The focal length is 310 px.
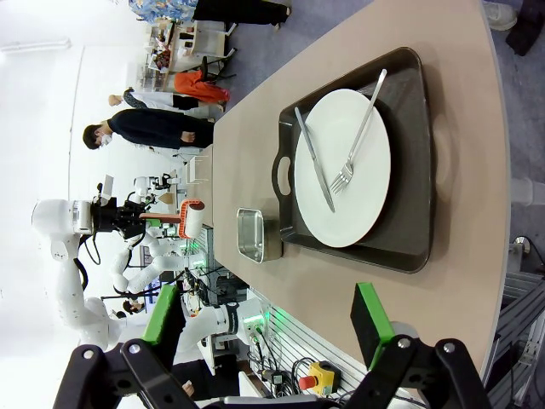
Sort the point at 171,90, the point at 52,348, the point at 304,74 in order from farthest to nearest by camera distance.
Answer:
the point at 171,90 > the point at 52,348 > the point at 304,74

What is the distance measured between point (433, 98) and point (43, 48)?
5299 millimetres

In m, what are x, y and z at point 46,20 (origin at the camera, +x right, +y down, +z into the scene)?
(-3.192, -2.659, 2.875)

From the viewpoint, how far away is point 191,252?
277.7cm

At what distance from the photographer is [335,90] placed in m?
0.480

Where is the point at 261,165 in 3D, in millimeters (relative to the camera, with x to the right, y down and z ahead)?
(-31, -121, 835)

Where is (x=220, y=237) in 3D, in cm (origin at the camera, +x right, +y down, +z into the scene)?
(-21.0, 10.9, 122.6)

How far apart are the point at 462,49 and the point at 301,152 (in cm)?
36.7

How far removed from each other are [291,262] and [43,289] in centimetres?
457.7

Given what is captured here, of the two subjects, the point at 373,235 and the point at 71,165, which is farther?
the point at 71,165

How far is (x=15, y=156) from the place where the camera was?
3.315 meters

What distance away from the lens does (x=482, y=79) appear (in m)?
0.269

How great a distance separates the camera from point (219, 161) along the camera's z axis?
122.6 centimetres

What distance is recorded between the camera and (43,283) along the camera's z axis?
139.79 inches

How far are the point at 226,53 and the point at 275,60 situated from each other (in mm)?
1821

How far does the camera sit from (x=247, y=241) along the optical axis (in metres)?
0.863

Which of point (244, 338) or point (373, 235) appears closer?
point (373, 235)

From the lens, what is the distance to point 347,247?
0.498m

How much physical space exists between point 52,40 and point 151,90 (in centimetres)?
192.7

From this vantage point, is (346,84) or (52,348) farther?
(52,348)

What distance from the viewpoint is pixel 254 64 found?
3.238 meters

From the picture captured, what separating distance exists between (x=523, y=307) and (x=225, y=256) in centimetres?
108.1

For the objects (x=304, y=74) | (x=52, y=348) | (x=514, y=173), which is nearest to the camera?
(x=304, y=74)
